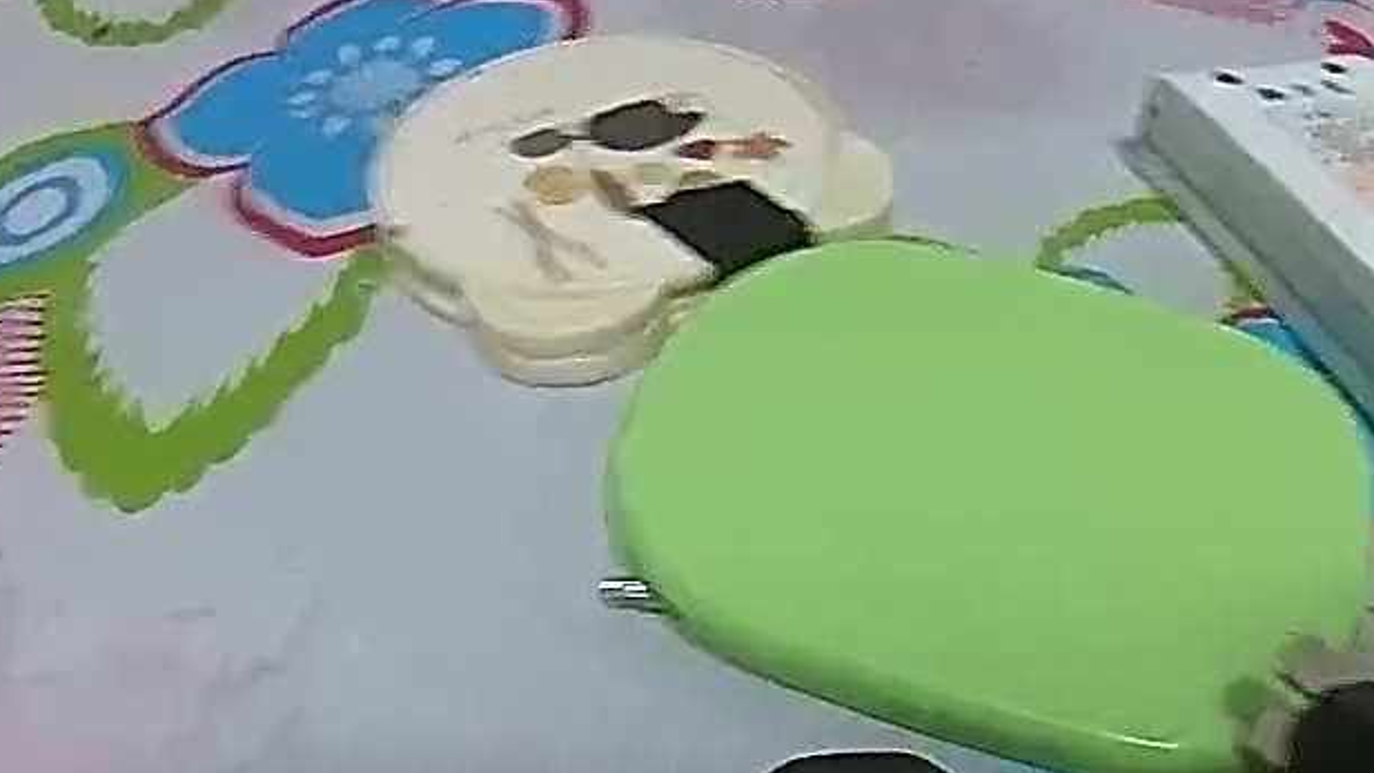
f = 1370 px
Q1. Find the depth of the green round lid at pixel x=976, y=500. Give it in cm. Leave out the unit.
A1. 15.7

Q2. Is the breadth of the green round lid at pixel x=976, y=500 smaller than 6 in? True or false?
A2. True

